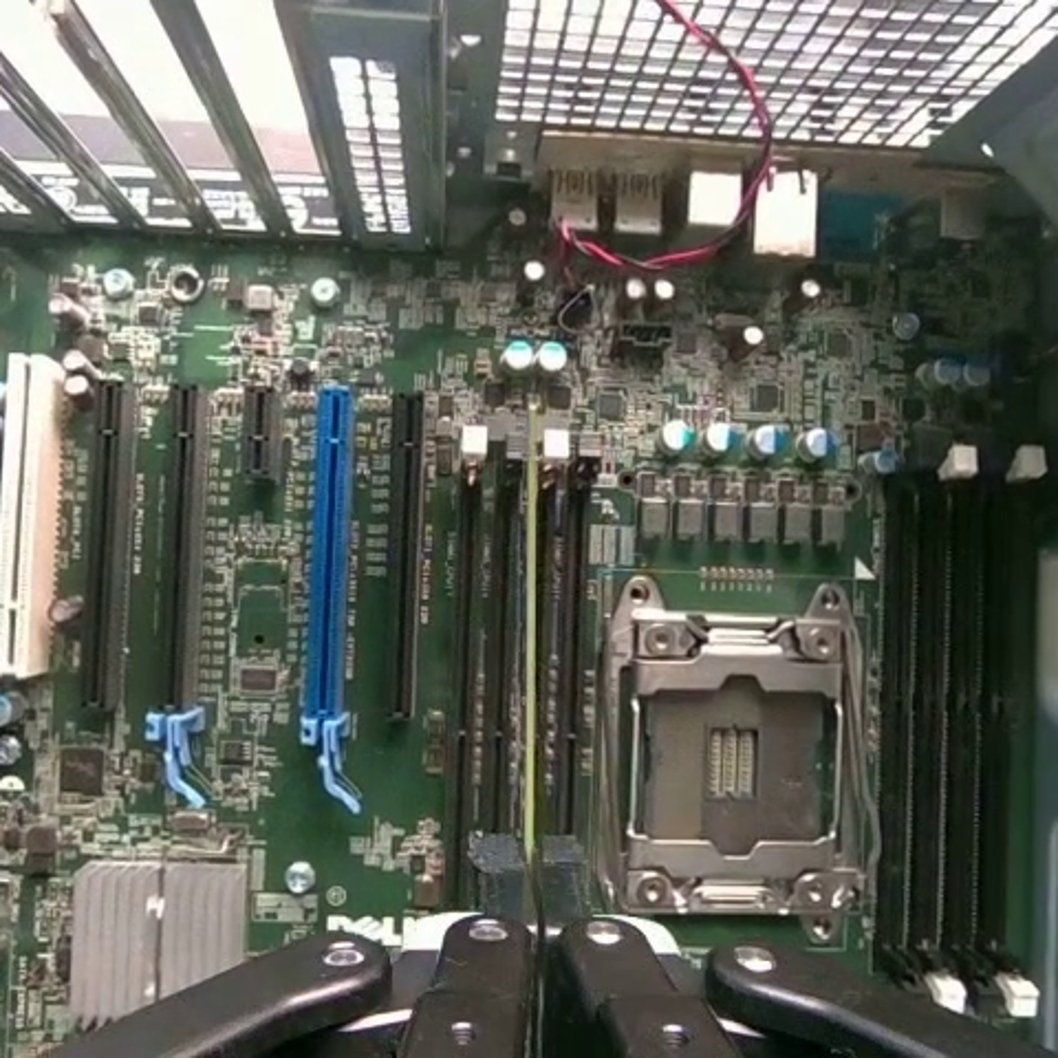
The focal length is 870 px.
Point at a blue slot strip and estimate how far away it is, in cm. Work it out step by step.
Location: (327, 594)
Edge pixels: (324, 389), (331, 794)
Apparent span = √((331 - 324)² + (794 - 389)²) = 405 px
True span ≈ 11.0 cm
Depth = focal length · true span / apparent span = 870 · 11.0 / 405 = 23.6 cm
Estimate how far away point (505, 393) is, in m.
0.252
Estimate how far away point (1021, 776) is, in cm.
25.4
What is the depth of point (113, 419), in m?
0.236
